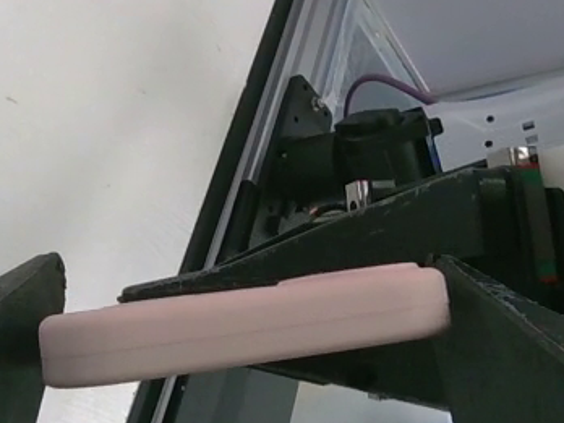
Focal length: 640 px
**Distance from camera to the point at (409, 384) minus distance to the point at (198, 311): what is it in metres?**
0.055

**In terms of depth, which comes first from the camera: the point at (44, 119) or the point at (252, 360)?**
point at (252, 360)

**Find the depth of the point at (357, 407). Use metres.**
0.637

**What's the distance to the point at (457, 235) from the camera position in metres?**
0.164

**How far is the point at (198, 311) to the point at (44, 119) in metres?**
0.303

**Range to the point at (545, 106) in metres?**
0.463

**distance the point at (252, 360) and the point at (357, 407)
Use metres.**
0.552

